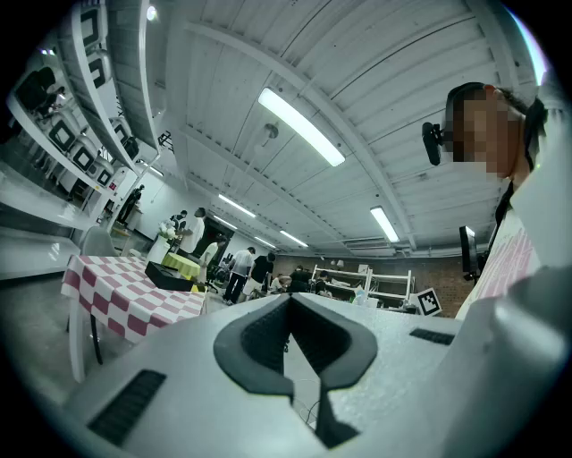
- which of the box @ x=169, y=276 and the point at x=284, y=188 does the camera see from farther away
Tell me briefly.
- That's the point at x=284, y=188.
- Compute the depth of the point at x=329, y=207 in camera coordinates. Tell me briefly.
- Around 3.09 meters.
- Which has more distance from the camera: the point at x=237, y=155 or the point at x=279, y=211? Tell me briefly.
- I'd go with the point at x=279, y=211.
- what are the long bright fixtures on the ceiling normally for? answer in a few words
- lighting up the room
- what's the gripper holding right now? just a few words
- nothing, it's empty
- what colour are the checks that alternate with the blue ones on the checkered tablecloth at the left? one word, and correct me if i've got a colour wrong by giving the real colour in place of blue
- red
